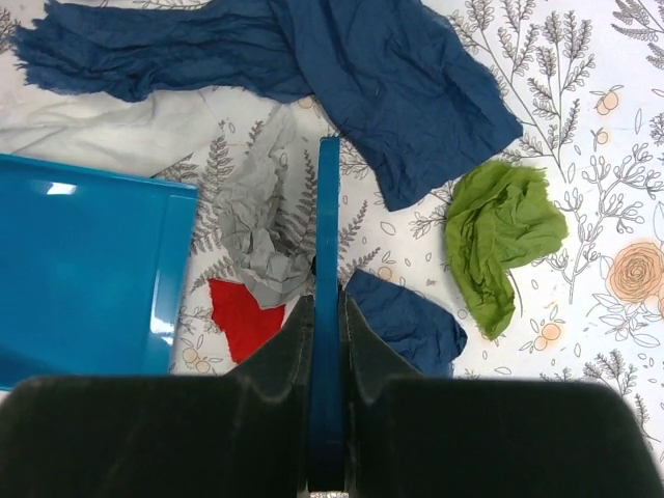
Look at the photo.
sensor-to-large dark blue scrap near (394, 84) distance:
0.200 meters
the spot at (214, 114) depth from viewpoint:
0.213 meters
